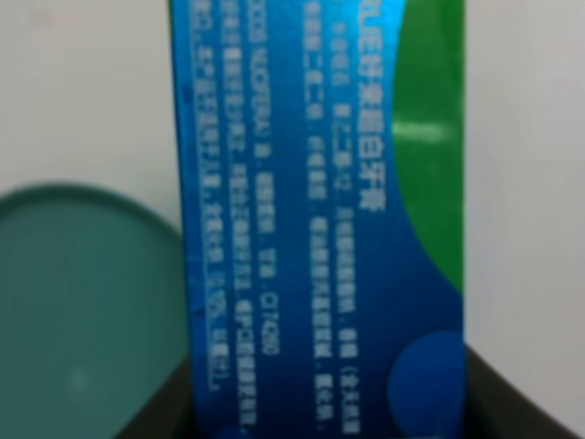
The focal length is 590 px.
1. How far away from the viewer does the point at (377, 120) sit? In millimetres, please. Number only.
81
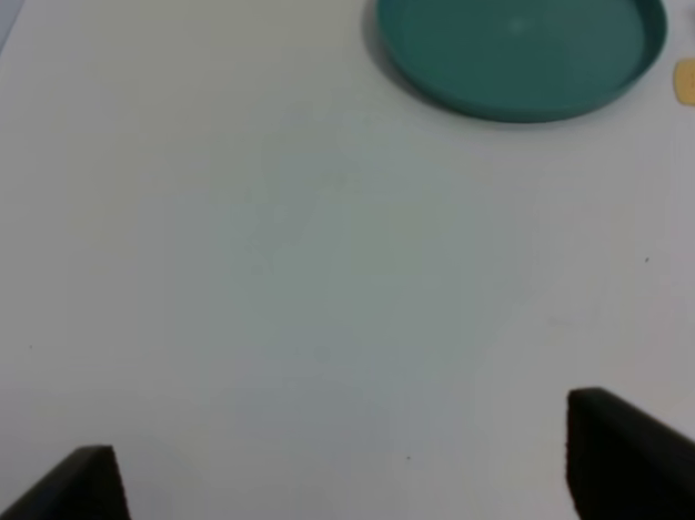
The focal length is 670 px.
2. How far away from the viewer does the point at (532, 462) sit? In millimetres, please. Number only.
364
